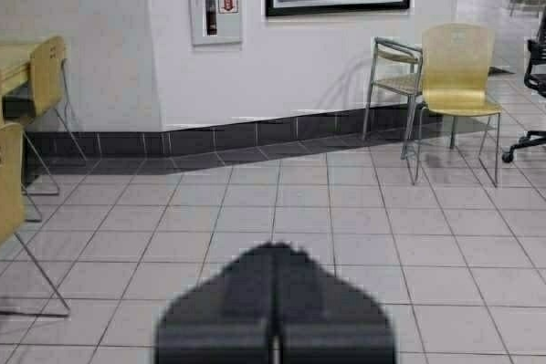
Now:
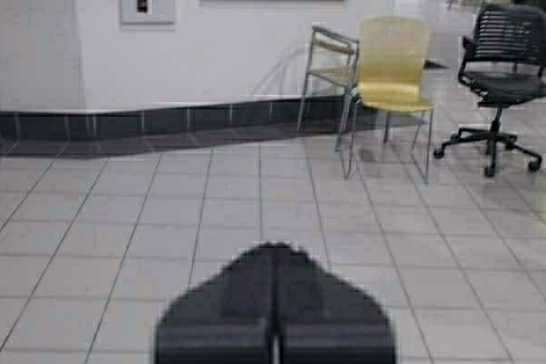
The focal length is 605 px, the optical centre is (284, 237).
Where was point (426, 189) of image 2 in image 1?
[496, 192]
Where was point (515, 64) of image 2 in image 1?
out of view
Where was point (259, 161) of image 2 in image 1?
[327, 170]
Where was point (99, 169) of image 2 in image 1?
[176, 183]
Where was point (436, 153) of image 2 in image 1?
[505, 157]
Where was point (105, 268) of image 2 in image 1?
[186, 273]
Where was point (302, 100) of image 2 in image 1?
[367, 111]
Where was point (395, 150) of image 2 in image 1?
[462, 155]
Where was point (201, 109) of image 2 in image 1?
[267, 123]
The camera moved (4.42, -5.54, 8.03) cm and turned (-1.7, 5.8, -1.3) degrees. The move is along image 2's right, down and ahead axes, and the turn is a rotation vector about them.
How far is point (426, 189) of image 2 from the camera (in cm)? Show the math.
Match in image 1: (496, 192)
Lens distortion: small
With the camera's turn undone = (496, 192) rotated by (1.7, -5.8, 1.3) degrees = (431, 180)
Parallax in y = 180 - 189 = -9 px, too small to triangulate
Depth ≈ 302.1 cm
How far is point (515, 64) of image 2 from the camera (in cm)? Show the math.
Match in image 1: out of view, so can't triangulate
Depth ≈ 344.2 cm
